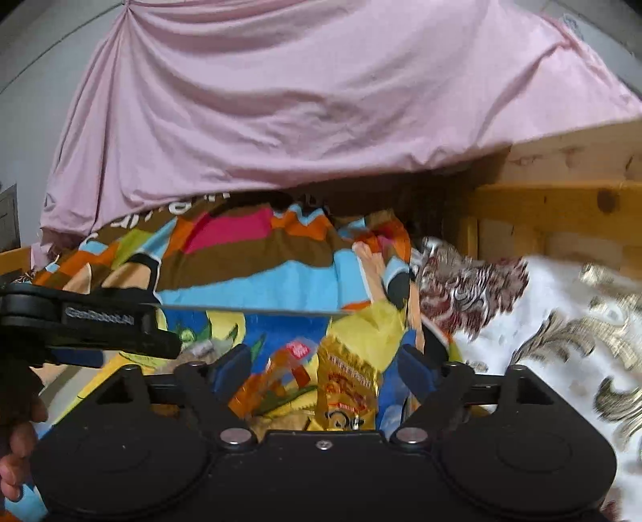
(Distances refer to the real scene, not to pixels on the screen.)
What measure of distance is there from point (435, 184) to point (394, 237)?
0.757 ft

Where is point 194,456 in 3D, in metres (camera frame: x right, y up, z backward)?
(-0.025, -0.034, -0.046)

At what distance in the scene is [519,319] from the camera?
8.07 inches

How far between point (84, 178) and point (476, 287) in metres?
0.991

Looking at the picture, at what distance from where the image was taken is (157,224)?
486 mm

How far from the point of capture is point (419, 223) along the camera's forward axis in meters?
0.652

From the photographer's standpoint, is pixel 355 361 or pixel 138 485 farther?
pixel 355 361

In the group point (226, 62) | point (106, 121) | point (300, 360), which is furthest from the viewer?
point (106, 121)

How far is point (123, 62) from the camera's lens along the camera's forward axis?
0.647 m

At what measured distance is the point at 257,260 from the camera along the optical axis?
40.4 centimetres

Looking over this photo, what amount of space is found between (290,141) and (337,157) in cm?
9.2

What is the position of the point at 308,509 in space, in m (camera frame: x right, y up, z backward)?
(-0.003, -0.037, -0.037)

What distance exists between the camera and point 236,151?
1.703 ft

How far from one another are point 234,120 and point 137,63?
56.4cm

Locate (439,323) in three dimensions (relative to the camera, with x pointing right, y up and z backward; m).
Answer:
(0.116, -0.048, -0.288)

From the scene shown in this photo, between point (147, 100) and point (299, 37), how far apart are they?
471 mm

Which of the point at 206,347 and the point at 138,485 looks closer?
the point at 138,485

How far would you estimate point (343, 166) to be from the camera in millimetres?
470

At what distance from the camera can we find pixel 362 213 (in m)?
0.577

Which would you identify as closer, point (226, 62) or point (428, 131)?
point (428, 131)

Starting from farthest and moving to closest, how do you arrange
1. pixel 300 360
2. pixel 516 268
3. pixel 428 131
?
pixel 428 131 → pixel 516 268 → pixel 300 360

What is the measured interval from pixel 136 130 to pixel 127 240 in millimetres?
418

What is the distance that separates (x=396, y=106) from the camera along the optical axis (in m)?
0.427
